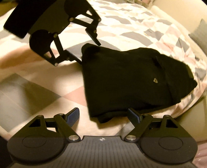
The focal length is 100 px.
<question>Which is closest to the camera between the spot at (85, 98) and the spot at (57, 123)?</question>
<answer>spot at (57, 123)</answer>
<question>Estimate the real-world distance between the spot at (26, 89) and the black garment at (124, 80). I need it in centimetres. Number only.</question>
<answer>20.8</answer>
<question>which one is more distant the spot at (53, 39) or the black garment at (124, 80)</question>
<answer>black garment at (124, 80)</answer>
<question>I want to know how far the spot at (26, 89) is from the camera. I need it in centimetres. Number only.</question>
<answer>15.5</answer>
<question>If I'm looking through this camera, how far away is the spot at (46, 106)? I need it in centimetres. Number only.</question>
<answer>15.4</answer>
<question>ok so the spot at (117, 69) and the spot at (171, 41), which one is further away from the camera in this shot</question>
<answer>spot at (171, 41)</answer>
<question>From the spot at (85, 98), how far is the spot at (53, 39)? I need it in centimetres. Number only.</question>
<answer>12.9</answer>
